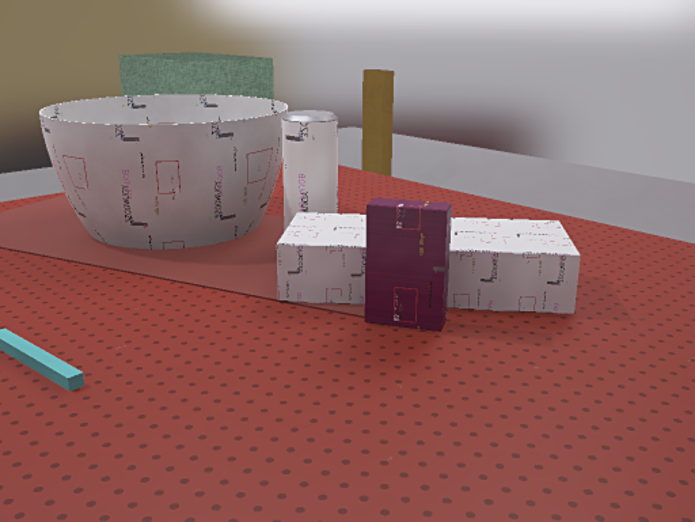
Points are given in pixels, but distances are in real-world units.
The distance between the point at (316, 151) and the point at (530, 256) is 0.226 meters.
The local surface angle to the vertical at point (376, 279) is 0°.
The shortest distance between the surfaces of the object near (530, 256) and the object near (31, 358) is 0.180 meters.
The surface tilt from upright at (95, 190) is 15°.
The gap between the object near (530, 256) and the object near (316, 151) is 0.020 meters.
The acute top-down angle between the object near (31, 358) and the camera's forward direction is 50°.
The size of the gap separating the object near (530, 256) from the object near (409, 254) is 0.014 meters.
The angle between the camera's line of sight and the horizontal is 19°.
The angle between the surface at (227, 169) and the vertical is 11°.
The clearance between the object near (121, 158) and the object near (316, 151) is 0.024 meters.
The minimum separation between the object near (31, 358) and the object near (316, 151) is 0.276 meters.
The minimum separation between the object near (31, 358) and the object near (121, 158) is 0.199 meters.
